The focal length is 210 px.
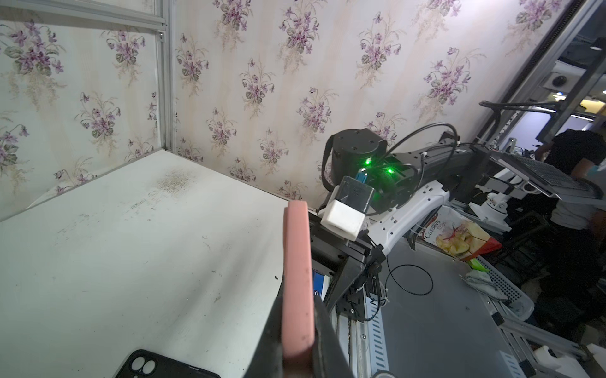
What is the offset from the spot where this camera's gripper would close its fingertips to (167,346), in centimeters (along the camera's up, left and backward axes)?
(-20.6, 22.5, -26.8)

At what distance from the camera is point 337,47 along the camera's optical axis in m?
0.641

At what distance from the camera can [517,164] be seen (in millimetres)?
571

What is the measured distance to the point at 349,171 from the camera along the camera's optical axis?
11.50 inches

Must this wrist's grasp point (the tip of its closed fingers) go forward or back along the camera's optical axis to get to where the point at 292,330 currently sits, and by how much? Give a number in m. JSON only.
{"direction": "back", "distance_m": 0.026}

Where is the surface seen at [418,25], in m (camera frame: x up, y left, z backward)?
(0.413, -0.326, -0.581)

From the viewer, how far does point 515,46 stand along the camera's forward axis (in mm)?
554

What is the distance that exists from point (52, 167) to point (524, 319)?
1822 mm

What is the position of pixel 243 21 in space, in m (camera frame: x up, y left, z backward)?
(0.480, 0.172, -0.658)

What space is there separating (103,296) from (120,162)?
481mm

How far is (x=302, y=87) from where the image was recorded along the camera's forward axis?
2.326ft

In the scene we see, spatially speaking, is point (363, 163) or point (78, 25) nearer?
point (363, 163)

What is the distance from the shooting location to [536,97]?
1.855ft

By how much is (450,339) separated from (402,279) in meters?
0.163

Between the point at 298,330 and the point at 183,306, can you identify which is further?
the point at 183,306

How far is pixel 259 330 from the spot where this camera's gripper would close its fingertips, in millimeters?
403

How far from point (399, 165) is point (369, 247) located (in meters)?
0.158

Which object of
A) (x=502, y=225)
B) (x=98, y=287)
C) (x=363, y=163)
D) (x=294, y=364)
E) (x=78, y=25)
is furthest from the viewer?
(x=502, y=225)

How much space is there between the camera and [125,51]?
0.621 metres

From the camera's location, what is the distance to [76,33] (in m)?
0.507

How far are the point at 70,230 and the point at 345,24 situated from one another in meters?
0.843

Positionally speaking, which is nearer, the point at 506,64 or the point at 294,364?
the point at 294,364

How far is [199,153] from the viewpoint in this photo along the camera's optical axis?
890 mm

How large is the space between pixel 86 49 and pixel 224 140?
419 mm

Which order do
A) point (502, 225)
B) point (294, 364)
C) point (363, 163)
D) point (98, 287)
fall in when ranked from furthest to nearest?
1. point (502, 225)
2. point (98, 287)
3. point (363, 163)
4. point (294, 364)

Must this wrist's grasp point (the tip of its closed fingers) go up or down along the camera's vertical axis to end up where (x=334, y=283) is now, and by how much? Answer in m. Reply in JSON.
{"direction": "down", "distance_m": 0.057}

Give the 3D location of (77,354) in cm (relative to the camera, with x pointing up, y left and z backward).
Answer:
(-24.1, 33.8, -32.4)
